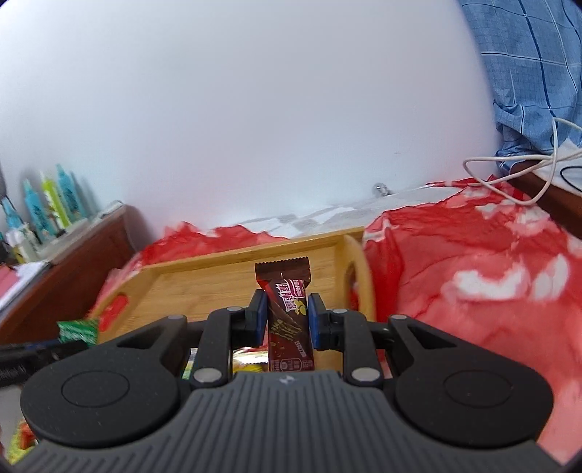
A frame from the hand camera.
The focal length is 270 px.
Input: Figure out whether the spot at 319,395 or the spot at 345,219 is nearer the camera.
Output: spot at 319,395
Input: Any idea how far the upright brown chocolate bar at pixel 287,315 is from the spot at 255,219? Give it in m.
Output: 0.513
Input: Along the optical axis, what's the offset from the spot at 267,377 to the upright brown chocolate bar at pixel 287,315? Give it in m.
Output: 0.067
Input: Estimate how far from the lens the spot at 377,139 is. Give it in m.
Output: 0.528
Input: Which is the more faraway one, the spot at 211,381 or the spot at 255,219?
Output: spot at 255,219
